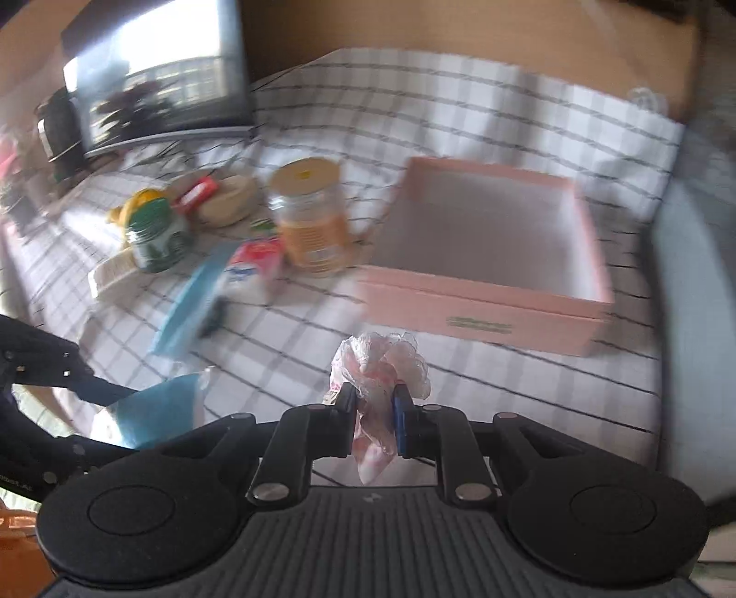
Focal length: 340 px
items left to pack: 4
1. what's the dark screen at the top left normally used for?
showing pictures or video
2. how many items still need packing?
4 items
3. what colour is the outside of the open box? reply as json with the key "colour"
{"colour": "pink"}
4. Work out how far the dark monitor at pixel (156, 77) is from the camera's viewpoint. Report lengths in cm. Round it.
41 cm
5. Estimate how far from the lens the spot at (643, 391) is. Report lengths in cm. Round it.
22 cm
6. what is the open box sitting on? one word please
cloth
